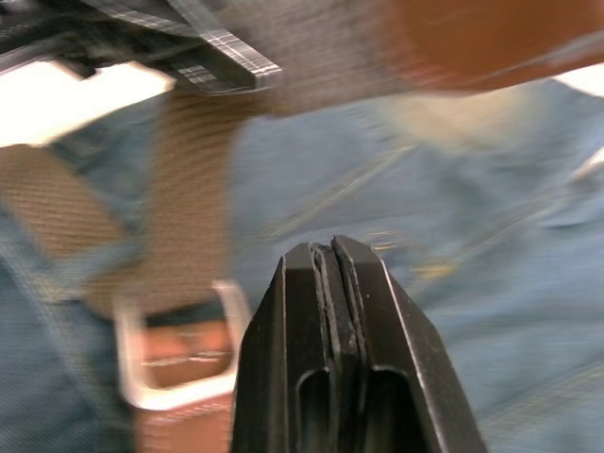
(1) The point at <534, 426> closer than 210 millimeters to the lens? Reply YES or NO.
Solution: YES
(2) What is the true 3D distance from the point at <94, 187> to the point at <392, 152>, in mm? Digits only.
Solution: 158
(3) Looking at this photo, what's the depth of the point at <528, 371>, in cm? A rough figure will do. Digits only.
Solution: 14
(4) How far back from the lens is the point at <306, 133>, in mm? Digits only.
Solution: 210
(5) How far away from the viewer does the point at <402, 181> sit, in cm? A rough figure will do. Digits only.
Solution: 20
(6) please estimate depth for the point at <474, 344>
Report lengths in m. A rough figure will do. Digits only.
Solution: 0.15
